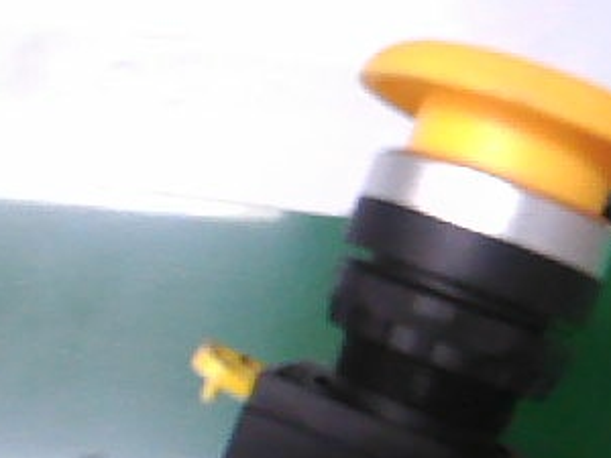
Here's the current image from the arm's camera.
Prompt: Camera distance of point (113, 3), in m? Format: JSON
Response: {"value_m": 0.325}

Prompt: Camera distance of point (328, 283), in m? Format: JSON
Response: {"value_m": 0.225}

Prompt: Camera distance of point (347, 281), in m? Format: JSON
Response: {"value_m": 0.107}

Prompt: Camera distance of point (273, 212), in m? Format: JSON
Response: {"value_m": 0.231}

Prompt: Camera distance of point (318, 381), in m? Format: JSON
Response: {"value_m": 0.108}

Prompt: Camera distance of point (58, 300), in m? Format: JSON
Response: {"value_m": 0.223}

